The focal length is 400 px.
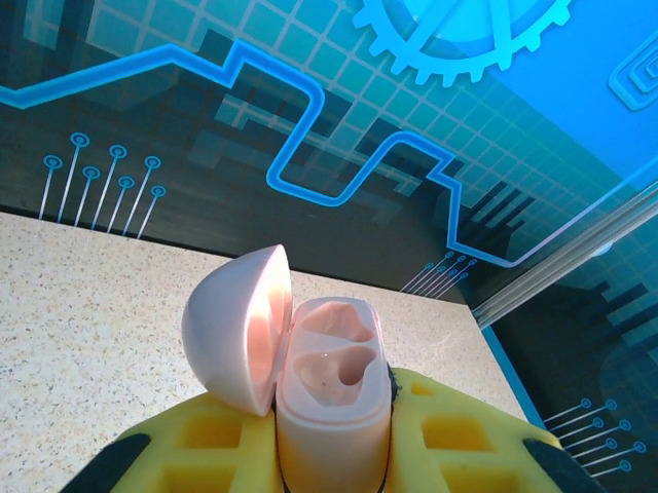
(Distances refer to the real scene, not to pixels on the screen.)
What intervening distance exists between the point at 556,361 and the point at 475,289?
8.47 inches

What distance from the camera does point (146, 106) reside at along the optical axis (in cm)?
41.0

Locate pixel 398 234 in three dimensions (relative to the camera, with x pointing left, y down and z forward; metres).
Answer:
(-0.117, -0.019, 0.674)

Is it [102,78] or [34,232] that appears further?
[34,232]

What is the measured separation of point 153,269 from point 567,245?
0.784m

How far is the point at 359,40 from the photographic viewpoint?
41.2cm

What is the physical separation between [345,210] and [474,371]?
43.7cm

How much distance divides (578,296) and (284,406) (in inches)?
36.11

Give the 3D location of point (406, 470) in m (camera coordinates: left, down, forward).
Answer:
(-0.011, 0.032, 0.056)

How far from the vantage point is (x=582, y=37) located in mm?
472

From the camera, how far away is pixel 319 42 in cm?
40.4

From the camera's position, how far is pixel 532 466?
2.23 inches

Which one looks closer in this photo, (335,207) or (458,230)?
(335,207)

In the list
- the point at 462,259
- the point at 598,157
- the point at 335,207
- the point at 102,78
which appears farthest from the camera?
the point at 462,259

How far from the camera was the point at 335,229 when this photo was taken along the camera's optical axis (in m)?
0.626

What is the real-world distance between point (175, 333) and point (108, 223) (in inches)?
6.59

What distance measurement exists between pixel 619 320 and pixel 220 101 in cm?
79.7

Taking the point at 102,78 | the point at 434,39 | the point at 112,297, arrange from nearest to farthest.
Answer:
the point at 102,78
the point at 434,39
the point at 112,297

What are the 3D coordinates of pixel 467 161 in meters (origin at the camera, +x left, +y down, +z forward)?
(-0.202, -0.123, 0.583)

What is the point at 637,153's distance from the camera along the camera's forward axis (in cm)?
66.1

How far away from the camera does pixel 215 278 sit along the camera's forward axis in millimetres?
75

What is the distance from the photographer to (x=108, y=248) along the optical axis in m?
0.499

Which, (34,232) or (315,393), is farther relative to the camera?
(34,232)
